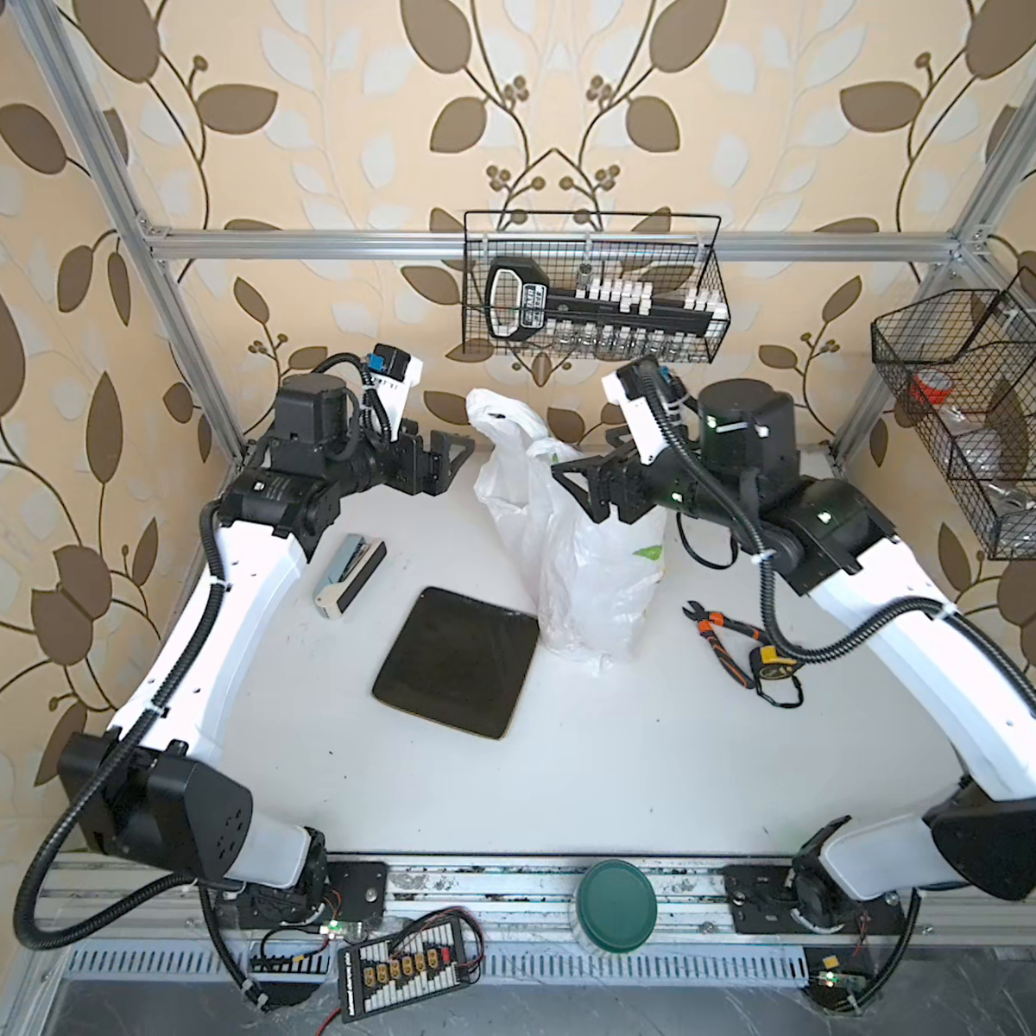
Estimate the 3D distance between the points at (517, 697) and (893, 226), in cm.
87.4
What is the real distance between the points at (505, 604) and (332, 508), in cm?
48.3
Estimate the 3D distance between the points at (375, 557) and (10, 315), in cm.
55.8
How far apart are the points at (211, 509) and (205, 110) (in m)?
0.613
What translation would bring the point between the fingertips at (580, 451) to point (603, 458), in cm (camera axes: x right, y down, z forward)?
0.9, 1.6, -9.9
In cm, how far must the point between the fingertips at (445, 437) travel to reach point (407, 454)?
10.7
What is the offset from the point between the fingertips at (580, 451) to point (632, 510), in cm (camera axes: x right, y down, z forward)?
3.9, 6.3, -7.8
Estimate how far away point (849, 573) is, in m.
0.454
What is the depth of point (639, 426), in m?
0.611
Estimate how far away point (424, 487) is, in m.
0.679
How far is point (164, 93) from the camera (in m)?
0.810
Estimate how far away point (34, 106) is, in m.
0.758
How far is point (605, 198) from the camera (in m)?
0.898
